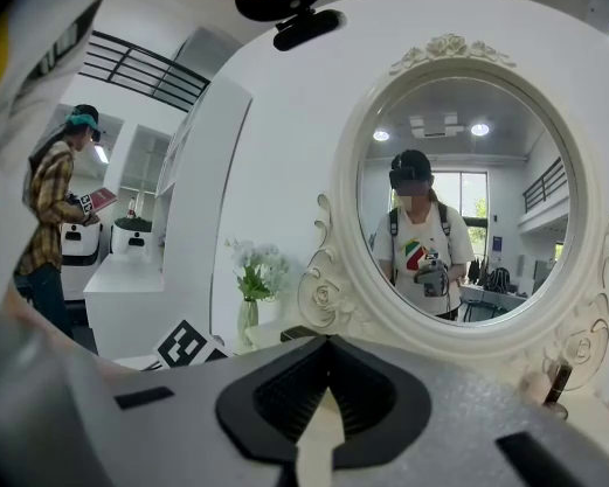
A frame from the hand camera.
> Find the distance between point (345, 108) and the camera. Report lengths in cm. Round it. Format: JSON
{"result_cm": 41}
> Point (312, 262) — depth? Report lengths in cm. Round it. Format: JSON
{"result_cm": 41}
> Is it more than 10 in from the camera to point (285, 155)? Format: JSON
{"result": true}
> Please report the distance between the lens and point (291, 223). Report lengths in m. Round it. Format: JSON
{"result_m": 0.50}
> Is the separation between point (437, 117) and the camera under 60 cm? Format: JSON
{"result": true}
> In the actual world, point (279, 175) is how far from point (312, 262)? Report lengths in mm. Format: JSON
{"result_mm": 325}
